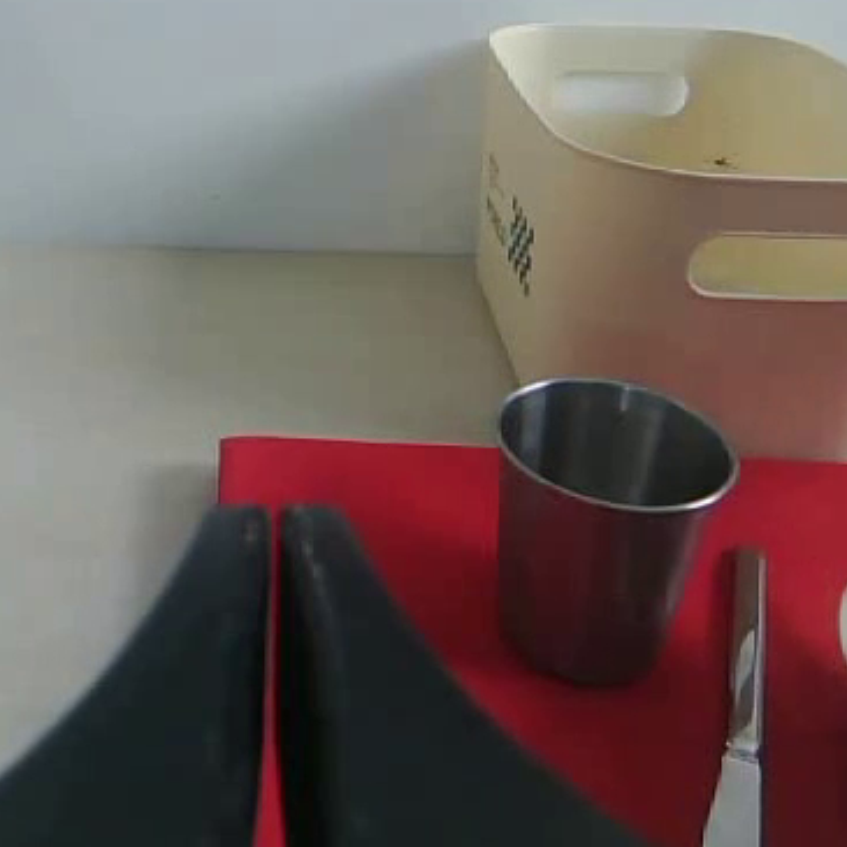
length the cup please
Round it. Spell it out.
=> Ten centimetres.
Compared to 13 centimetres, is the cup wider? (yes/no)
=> No.
